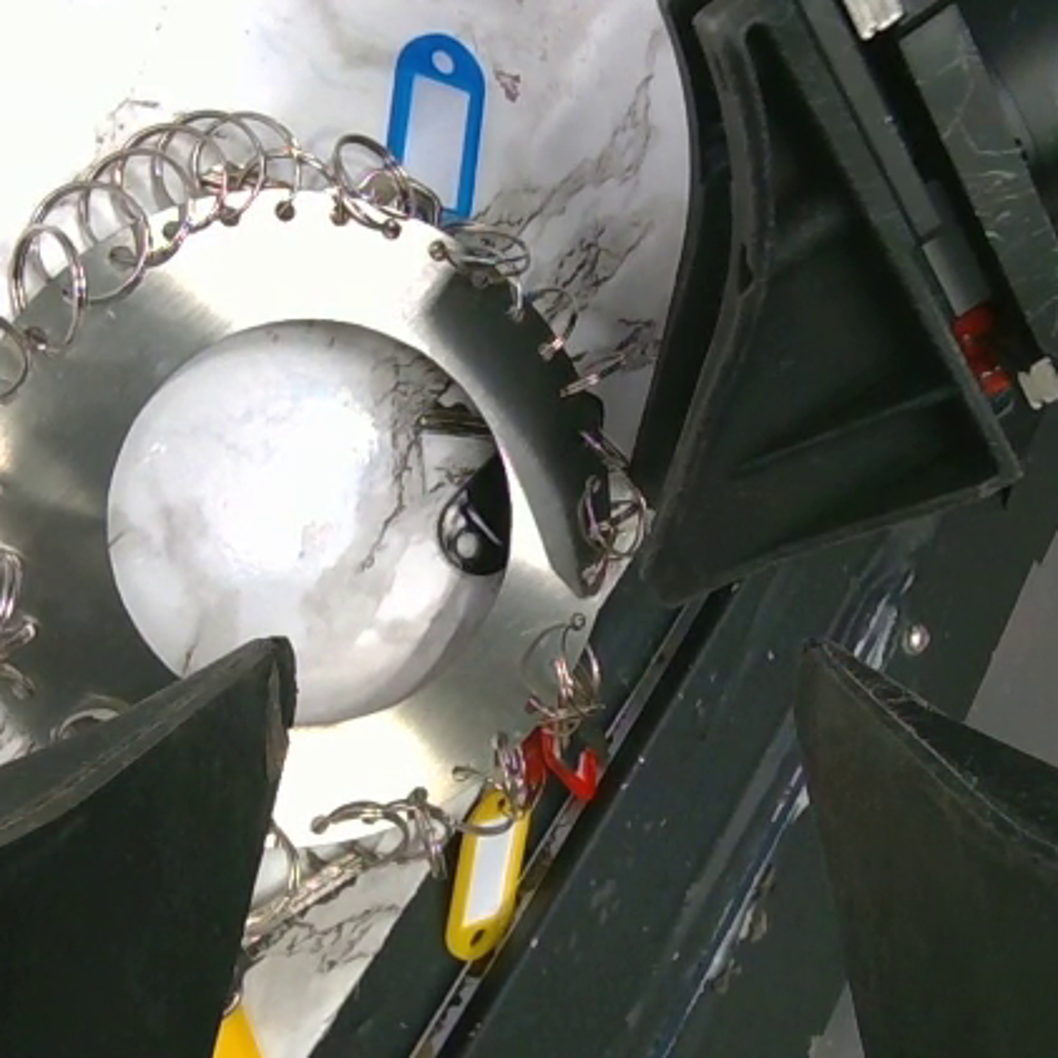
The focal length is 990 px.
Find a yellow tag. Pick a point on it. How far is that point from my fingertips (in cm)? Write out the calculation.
Where the fingertips would meet: at (540, 664), depth ≈ 14.9 cm
Yellow tag: at (488, 860), depth ≈ 25.6 cm
Forward = object depth − fingertip depth = 25.6 − 14.9 = 10.7 cm
Right of the fingertips ≈ -1.8 cm
Down from the fingertips ≈ 6.5 cm
Distance = √(forward² + right² + down²) = √(10.7² + (-1.8)² + 6.5²) = 12.6 cm
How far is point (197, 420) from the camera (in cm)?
20.6
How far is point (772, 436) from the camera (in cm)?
19.8
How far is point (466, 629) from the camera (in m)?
0.24
